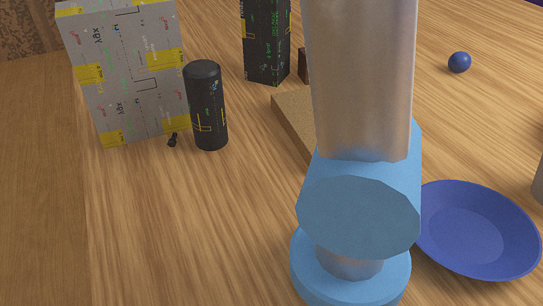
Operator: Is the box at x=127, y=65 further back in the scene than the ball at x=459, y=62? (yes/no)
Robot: No
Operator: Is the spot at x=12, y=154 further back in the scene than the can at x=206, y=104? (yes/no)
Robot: Yes
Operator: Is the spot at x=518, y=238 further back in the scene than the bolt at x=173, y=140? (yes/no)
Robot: No
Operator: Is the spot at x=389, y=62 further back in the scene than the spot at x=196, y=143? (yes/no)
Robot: No
